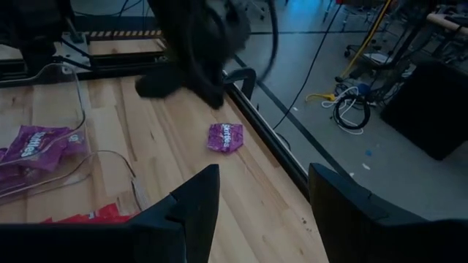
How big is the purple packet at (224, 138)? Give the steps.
True size ≈ 6.6 cm
Endpoints: (208, 138), (242, 138)
Size in the image = 242 - 208 = 34 px
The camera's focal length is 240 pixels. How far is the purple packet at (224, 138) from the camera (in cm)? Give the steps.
Depth = focal length * true size / size in the image = 240 * 6.6 / 34 = 46.6 cm
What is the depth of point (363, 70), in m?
3.098
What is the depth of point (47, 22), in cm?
41.4
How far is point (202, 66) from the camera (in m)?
0.305
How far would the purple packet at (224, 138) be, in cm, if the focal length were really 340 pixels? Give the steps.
Depth = focal length * true size / size in the image = 340 * 6.6 / 34 = 66.0 cm
